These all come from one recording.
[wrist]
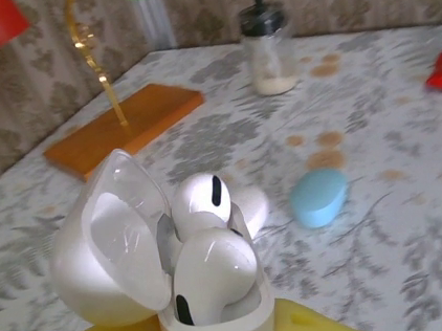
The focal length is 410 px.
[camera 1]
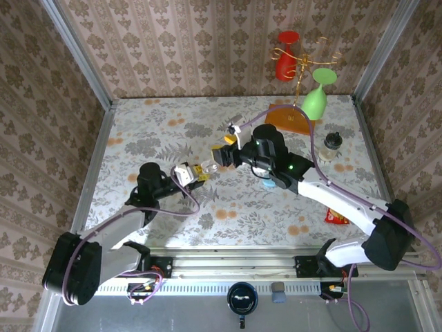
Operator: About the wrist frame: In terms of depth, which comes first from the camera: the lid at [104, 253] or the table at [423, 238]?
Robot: lid
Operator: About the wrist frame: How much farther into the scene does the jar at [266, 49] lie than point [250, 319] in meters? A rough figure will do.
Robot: 0.46
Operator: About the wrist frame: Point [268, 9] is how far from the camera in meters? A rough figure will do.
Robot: 0.51
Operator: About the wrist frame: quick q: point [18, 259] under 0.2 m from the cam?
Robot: No
